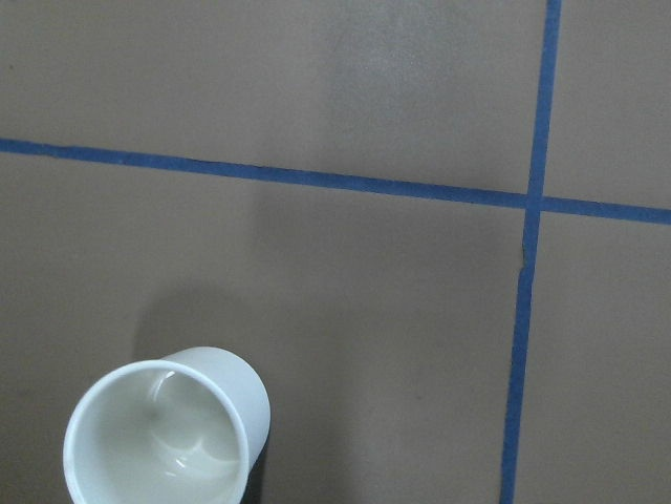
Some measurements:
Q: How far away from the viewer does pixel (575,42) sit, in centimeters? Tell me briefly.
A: From where the picture was taken, pixel (575,42) is about 33.2 cm away.
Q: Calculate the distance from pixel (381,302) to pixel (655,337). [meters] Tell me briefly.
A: Measured point to point, pixel (381,302) and pixel (655,337) are 0.182 m apart.
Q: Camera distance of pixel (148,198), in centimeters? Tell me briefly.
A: Looking through the camera, pixel (148,198) is about 34.0 cm away.
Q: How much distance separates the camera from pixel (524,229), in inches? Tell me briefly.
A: Looking through the camera, pixel (524,229) is about 12.9 in away.
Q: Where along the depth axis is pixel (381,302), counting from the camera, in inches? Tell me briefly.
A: The camera sees pixel (381,302) at a depth of 13.0 in.
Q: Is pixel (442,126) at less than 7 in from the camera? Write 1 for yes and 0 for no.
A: 0
